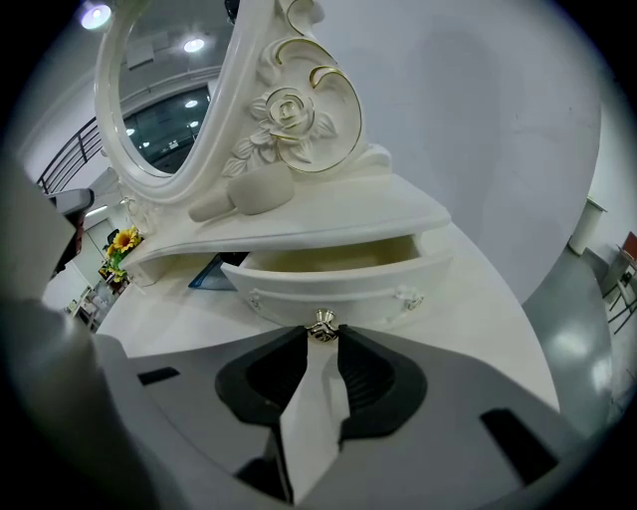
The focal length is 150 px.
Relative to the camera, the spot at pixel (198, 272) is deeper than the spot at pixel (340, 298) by 16 cm.
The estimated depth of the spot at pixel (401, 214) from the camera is 10 cm.
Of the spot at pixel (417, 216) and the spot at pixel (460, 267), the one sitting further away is the spot at pixel (460, 267).
